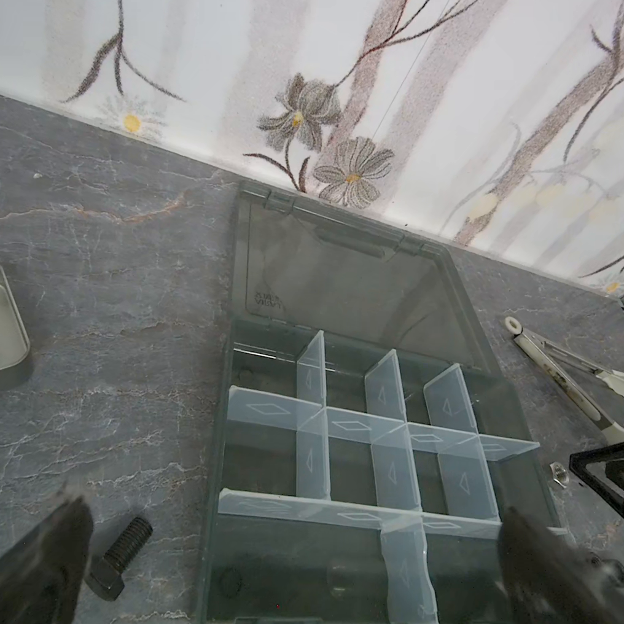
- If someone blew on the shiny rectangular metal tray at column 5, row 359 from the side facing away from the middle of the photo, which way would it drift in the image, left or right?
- Right
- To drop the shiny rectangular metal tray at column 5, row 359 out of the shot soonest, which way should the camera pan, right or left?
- Right
